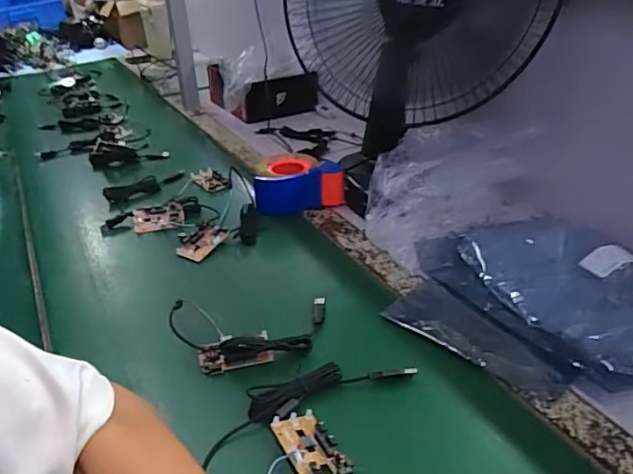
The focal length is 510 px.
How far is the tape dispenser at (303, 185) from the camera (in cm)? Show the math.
Opposite edges: (253, 188), (344, 177)
True size ≈ 15.2 cm
Size in the image = sqrt((344 - 253)^2 + (188 - 177)^2) = 92 px
Depth = focal length * true size / size in the image = 510 * 15.2 / 92 = 84.3 cm
